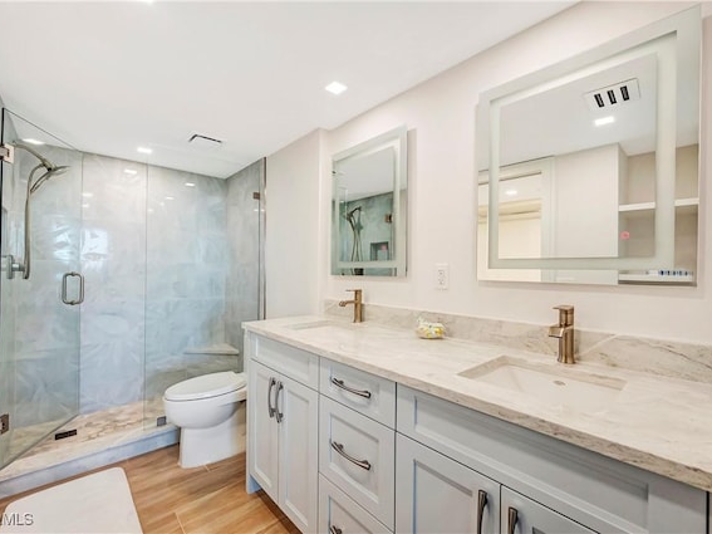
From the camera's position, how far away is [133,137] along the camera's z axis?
2.35m

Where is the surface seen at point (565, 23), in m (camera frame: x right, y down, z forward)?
(0.76, -0.89, 1.23)

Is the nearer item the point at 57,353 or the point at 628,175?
the point at 628,175

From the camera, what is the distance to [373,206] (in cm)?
194

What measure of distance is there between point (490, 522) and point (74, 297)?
10.3 feet

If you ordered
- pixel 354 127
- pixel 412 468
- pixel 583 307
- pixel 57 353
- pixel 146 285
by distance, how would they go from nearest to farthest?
pixel 412 468
pixel 583 307
pixel 354 127
pixel 57 353
pixel 146 285

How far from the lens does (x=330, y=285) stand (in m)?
2.22

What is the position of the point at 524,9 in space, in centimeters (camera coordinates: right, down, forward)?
(61, -94, 122)

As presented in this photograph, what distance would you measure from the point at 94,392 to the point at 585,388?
3.36 metres

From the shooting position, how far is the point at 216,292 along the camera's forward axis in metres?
3.23

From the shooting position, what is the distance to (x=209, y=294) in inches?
127

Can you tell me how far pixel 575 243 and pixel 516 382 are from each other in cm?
54

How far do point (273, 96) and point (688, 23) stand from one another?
166 centimetres

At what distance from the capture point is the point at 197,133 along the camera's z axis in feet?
7.51

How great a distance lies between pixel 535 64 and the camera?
51.4 inches

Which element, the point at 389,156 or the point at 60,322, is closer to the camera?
the point at 389,156

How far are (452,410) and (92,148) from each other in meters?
3.16

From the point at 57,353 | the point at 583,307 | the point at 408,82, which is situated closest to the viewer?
the point at 583,307

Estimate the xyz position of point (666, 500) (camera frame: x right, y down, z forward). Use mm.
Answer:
(537, 405, 591)

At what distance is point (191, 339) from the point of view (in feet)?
10.2

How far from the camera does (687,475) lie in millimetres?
551

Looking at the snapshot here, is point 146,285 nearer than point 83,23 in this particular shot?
No

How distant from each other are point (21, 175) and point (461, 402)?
116 inches
